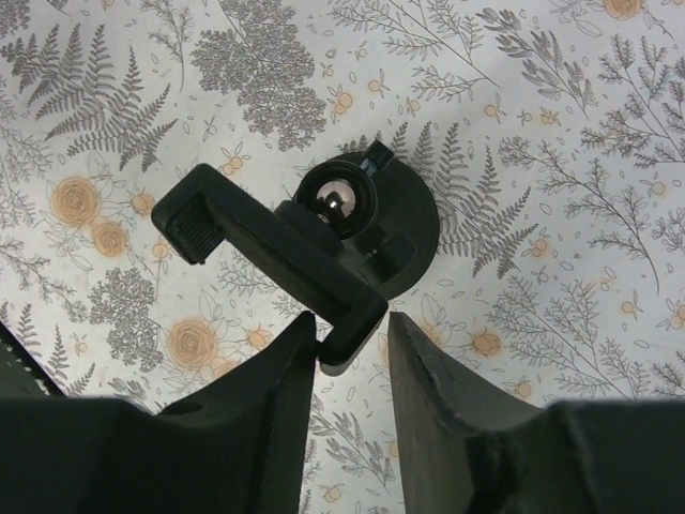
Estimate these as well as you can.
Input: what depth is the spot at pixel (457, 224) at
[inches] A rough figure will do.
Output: 14 inches, roughly.
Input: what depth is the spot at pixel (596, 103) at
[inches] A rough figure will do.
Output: 13 inches, roughly.
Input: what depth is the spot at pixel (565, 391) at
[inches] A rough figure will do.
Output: 13 inches, roughly.
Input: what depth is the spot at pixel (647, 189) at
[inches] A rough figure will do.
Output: 13 inches, roughly.
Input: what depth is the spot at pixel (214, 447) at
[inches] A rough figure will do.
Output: 2 inches, roughly.
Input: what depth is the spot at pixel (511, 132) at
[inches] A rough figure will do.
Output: 13 inches, roughly.
